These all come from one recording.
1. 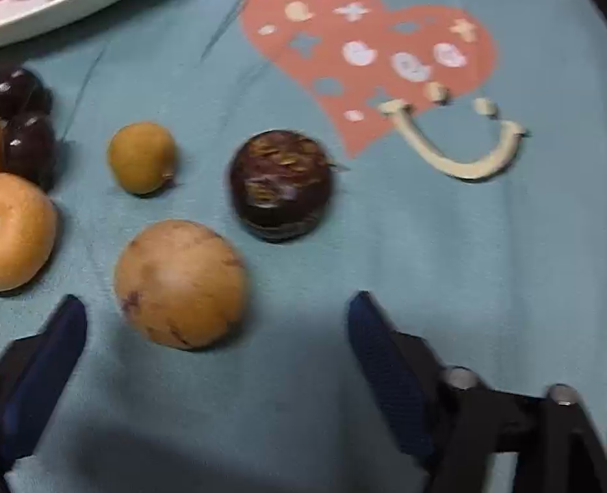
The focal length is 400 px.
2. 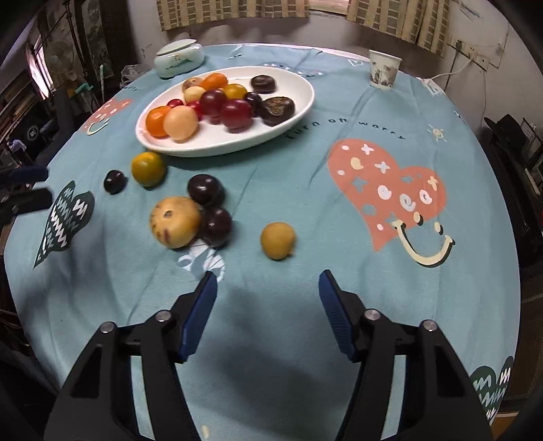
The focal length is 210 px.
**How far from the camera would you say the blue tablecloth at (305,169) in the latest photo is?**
20.6 centimetres

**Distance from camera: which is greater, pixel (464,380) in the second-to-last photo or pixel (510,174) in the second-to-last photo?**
pixel (510,174) in the second-to-last photo

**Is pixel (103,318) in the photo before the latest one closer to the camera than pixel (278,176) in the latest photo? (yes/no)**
yes

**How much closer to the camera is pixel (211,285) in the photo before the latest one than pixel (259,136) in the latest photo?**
7.8 centimetres

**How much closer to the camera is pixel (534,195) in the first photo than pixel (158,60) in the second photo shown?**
17.7 centimetres

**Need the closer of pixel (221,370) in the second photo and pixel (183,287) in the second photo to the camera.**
pixel (221,370) in the second photo

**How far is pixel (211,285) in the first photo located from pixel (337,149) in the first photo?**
8.9 centimetres

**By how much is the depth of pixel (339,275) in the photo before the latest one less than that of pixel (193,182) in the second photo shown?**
2.2 centimetres

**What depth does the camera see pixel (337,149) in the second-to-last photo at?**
16.8 centimetres

